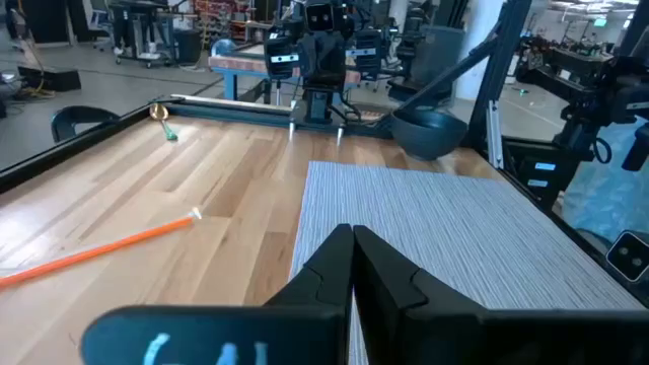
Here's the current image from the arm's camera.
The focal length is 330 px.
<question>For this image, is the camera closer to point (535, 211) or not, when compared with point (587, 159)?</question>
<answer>yes</answer>
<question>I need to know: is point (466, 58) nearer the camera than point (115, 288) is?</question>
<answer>no</answer>
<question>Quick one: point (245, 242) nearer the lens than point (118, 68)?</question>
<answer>yes</answer>
